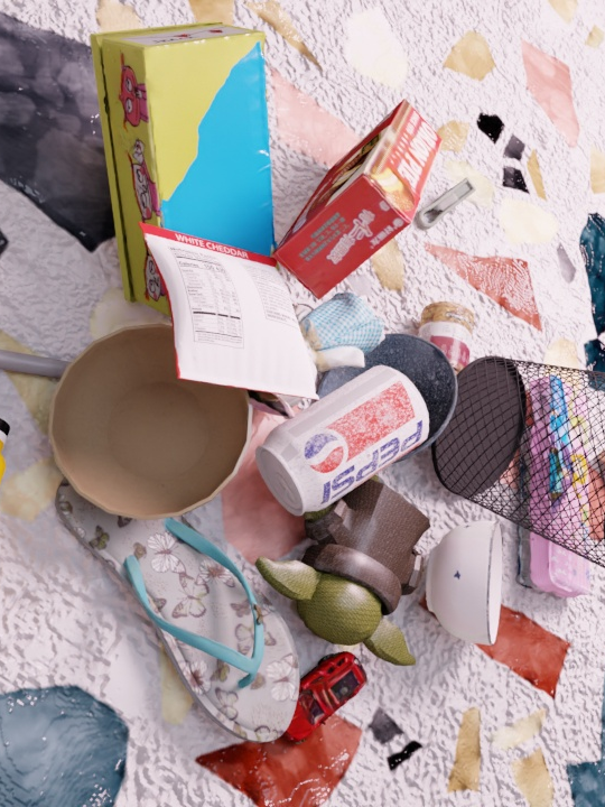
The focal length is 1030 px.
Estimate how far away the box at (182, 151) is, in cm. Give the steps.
Opposite edges: (136, 29), (166, 313)
Physical size ~ 23.5 cm
Size in the image = sqrt((166 - 136)**2 + (313 - 29)**2) = 286 px
Distance = focal length * physical size / size in the image = 1030 * 23.5 / 286 = 84.6 cm
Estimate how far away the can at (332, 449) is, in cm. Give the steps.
Opposite edges: (268, 487), (419, 390)
Physical size ~ 15.1 cm
Size in the image = sqrt((419 - 268)**2 + (487 - 390)**2) = 179 px
Distance = focal length * physical size / size in the image = 1030 * 15.1 / 179 = 86.9 cm
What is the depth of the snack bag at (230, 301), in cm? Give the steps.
Opposite edges: (141, 225), (317, 398)
Physical size ~ 19.1 cm
Size in the image = sqrt((317 - 141)**2 + (398 - 225)**2) = 247 px
Distance = focal length * physical size / size in the image = 1030 * 19.1 / 247 = 79.6 cm
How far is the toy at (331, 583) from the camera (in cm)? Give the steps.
Opposite edges: (378, 479), (378, 657)
Physical size ~ 15.5 cm
Size in the image = 657 - 479 = 178 px
Distance = focal length * physical size / size in the image = 1030 * 15.5 / 178 = 89.7 cm
